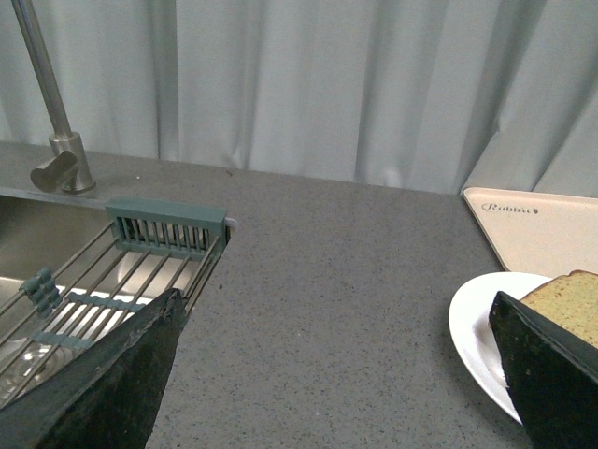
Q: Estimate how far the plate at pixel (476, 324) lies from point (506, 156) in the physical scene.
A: 0.381 m
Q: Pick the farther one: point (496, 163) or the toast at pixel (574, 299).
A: point (496, 163)
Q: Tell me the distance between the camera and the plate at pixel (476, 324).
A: 0.401 m
